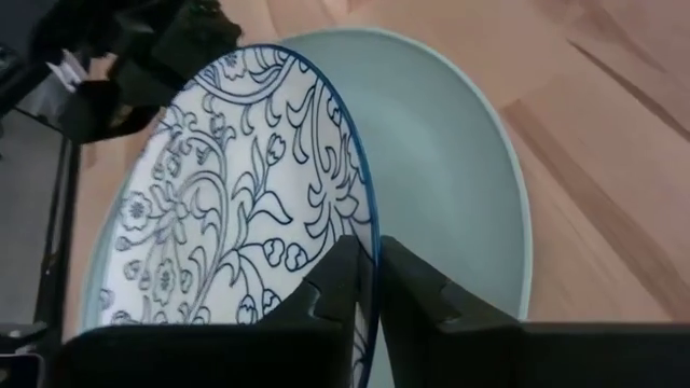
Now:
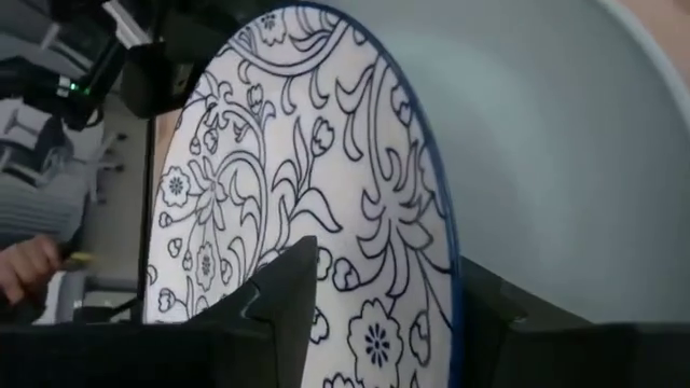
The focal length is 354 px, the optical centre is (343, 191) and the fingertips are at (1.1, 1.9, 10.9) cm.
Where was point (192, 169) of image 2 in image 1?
[154, 193]
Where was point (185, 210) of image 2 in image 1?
[145, 232]
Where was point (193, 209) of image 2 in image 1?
[153, 230]
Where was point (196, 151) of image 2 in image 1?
[160, 176]
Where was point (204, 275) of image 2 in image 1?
[162, 290]
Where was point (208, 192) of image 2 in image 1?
[170, 212]
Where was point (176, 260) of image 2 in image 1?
[132, 282]
